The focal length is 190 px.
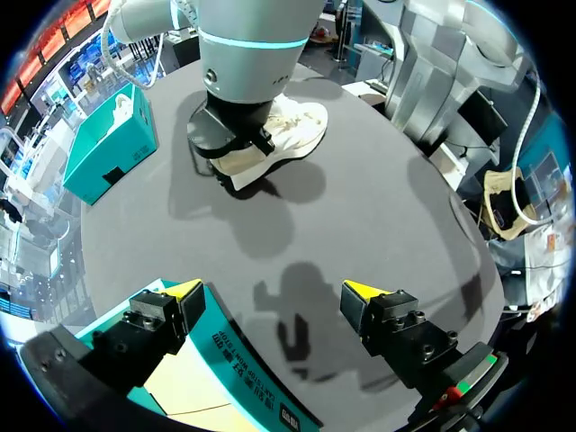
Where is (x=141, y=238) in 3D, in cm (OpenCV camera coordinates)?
(-30.5, 5.1, 33.1)

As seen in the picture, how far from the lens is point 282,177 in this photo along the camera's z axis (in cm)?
37.7

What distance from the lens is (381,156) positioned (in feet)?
1.304

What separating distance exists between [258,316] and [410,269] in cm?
29.5

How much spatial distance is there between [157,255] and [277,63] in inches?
14.83

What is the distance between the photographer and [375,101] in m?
0.822

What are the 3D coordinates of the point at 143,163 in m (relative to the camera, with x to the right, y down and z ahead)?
(-0.383, -0.144, 0.411)

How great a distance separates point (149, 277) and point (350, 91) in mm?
1172

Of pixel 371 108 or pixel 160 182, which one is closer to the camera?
pixel 160 182

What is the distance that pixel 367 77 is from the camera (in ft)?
3.155

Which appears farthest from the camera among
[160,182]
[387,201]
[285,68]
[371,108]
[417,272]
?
[371,108]

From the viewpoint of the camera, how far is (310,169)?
15.10 inches

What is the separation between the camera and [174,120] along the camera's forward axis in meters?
0.473

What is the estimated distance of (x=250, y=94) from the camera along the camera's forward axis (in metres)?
0.148

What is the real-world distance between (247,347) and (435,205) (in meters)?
0.497

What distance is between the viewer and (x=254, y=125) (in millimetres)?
232

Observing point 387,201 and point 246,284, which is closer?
point 246,284

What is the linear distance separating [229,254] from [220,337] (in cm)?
14.7

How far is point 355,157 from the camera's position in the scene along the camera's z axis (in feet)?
1.297

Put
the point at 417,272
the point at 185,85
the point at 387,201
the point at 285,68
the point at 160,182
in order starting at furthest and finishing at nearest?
the point at 185,85
the point at 160,182
the point at 387,201
the point at 417,272
the point at 285,68

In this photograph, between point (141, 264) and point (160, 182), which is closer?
point (141, 264)

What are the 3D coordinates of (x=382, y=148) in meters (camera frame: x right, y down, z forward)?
(0.249, -0.168, 0.407)

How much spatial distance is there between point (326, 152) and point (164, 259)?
1.340ft
